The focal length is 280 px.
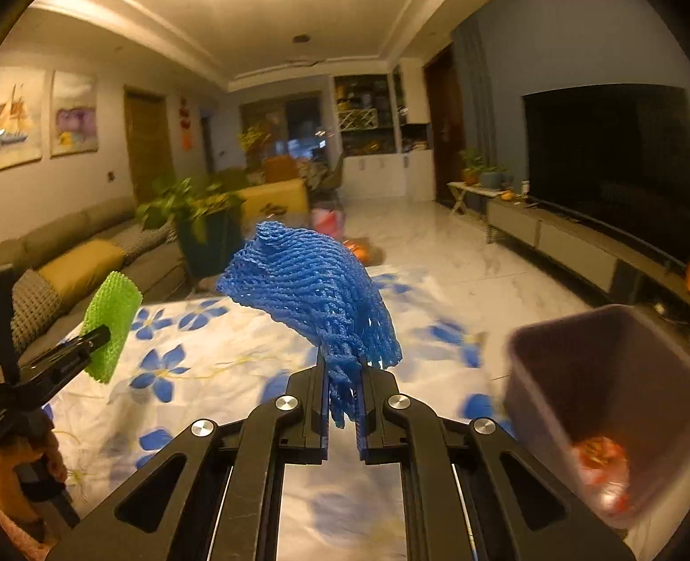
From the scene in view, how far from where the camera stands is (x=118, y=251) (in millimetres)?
1346

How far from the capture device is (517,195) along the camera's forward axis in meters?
1.868

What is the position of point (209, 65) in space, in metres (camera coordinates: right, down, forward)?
(-1.962, -3.162, 2.754)

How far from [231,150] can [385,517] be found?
210.72 inches

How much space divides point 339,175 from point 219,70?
2.709 metres

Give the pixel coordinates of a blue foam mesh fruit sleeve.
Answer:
[315, 294]

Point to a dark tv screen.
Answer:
(610, 169)

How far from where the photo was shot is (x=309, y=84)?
13.104 feet

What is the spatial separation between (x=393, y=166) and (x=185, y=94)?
3731mm

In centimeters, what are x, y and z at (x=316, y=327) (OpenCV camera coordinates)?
(-1.4, 2.2, 13.1)

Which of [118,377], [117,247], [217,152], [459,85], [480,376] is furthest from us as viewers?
[217,152]

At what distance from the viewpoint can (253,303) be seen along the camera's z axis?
15.8 centimetres

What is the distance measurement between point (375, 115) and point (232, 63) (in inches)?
102.59

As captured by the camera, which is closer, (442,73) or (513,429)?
(513,429)

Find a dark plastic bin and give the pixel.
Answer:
[610,348]

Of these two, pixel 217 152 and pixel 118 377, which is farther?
pixel 217 152

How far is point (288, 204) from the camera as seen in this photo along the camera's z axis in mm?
2056

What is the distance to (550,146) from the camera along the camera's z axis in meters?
1.337

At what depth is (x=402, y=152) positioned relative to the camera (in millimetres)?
4407

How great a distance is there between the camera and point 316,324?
0.431 feet
